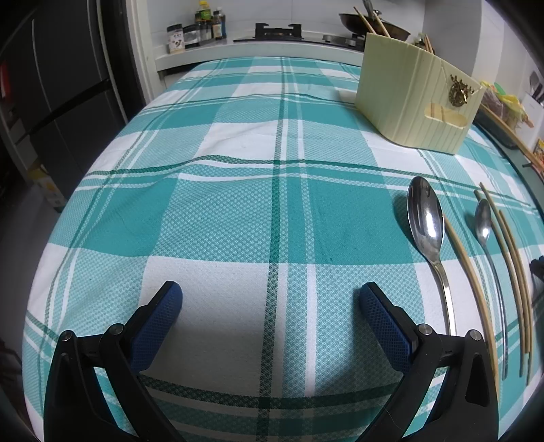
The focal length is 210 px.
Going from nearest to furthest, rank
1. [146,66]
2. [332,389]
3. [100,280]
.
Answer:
[332,389], [100,280], [146,66]

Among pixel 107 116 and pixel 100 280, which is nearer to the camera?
pixel 100 280

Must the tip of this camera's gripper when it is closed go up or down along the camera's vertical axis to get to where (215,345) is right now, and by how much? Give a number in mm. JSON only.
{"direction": "down", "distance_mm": 27}

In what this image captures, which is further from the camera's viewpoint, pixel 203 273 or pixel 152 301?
pixel 203 273

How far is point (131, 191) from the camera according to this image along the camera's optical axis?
0.159 m

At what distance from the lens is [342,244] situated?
0.129m

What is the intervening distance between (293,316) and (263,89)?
338 millimetres

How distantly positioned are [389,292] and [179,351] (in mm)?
126

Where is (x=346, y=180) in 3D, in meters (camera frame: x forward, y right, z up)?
(0.165, 0.064, 0.037)

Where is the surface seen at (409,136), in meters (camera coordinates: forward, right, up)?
(0.194, 0.166, 0.106)

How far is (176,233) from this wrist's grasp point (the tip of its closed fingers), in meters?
0.069

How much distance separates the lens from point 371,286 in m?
0.099

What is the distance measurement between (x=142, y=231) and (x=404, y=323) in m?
0.167

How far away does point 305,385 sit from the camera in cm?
8.1

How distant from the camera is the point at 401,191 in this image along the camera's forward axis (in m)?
0.160

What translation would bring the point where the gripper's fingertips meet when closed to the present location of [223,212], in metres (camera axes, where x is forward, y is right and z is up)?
(0.013, -0.032, 0.044)

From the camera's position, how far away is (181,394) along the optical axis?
0.075m

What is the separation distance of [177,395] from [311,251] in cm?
11.5

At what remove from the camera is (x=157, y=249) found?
125 mm

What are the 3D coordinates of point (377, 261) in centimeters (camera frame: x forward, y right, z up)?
(12.2, 6.9, -2.3)

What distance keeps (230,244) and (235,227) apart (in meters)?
0.013

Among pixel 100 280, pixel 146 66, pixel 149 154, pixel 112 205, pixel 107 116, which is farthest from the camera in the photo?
pixel 107 116

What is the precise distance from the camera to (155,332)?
74 mm

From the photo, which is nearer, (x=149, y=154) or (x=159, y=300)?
(x=159, y=300)

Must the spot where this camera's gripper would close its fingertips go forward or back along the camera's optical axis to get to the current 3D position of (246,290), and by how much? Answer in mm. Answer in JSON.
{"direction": "back", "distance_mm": 18}

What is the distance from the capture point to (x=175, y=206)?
146mm

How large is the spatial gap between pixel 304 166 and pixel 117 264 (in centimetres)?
16.6
